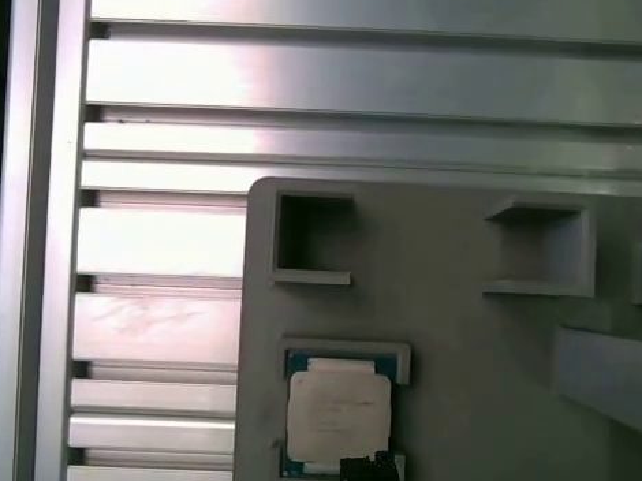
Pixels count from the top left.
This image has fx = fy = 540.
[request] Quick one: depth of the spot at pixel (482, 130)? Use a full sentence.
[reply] The spot at pixel (482, 130) has a depth from the camera of 10.1 in.
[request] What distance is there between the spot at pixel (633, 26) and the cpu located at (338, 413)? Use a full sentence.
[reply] distance from the spot at pixel (633, 26) to the cpu located at (338, 413) is roughly 9.0 in
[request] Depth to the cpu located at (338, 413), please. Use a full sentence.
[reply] The cpu located at (338, 413) lies at roughly 8.9 in from the camera.
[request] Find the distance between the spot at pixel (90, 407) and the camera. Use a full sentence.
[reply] The spot at pixel (90, 407) is at a depth of 9.9 in.
